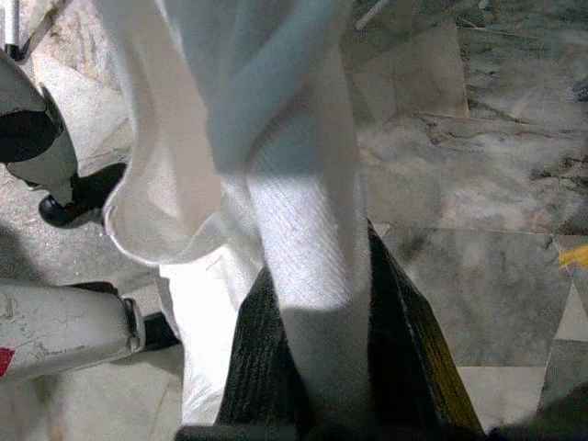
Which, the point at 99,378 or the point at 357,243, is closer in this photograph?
the point at 357,243

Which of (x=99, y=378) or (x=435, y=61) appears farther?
(x=435, y=61)

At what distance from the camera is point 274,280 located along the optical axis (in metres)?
0.06

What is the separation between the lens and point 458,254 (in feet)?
2.76

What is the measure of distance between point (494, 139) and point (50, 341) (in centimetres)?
100.3

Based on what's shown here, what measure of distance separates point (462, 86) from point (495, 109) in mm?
104

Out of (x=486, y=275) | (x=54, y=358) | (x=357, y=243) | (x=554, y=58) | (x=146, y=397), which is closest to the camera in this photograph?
(x=357, y=243)

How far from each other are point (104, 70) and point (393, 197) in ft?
2.33

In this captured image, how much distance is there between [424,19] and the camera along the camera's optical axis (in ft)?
3.36

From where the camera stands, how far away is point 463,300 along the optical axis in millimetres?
813

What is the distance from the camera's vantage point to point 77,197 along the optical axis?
2.182 ft

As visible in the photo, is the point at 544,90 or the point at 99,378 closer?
the point at 99,378

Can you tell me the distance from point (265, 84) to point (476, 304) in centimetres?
87.5

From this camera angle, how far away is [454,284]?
0.82 metres

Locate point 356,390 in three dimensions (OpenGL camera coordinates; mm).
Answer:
(10, -28, -60)

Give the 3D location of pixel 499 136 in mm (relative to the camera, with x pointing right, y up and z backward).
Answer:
(520, 208, -953)

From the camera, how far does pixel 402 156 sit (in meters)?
0.89

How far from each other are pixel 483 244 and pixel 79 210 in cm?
84.9

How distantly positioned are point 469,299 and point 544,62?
0.73 metres

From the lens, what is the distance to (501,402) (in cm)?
76.8

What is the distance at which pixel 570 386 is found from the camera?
79.7 cm

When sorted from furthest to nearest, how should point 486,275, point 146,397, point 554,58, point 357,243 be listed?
point 554,58 → point 486,275 → point 146,397 → point 357,243

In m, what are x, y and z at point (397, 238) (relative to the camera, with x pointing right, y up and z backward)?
(0.225, -0.046, -0.830)
